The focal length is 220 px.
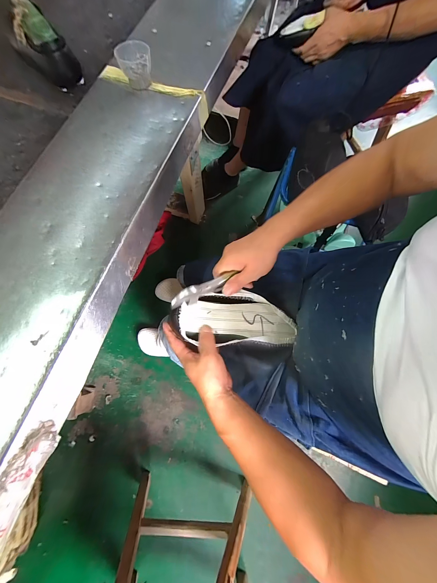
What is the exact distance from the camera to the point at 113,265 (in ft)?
1.16

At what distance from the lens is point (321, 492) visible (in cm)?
26.6

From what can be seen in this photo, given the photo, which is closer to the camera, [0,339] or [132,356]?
[0,339]

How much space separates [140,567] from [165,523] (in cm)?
32.1

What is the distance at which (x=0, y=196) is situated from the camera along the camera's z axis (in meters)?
0.44

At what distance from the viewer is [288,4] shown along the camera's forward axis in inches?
63.82

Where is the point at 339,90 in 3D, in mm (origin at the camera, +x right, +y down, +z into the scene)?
(371, -614, 687)

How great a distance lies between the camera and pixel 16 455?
0.951 feet

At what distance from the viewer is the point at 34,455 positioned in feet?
0.99

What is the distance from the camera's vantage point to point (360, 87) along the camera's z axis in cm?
67.5

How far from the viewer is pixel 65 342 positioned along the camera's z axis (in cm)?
32.2

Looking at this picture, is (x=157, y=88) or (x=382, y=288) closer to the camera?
(x=382, y=288)

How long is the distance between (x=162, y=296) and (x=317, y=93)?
913 millimetres

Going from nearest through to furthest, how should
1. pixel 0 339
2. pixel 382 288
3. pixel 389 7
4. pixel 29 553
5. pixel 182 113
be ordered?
pixel 382 288, pixel 0 339, pixel 182 113, pixel 389 7, pixel 29 553

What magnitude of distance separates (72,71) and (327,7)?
28.81 inches

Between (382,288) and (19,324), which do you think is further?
(19,324)

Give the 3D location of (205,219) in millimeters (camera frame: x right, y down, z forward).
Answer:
(-69, -375, 1173)

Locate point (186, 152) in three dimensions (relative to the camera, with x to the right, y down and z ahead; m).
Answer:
(-0.064, -0.279, 0.450)

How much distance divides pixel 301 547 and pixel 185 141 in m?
0.62

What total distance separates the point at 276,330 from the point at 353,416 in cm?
17.4

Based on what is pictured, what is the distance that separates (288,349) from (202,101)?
52.6 cm

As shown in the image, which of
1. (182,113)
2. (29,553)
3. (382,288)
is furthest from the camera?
(29,553)

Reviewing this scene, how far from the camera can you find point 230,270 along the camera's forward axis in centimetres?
36.5
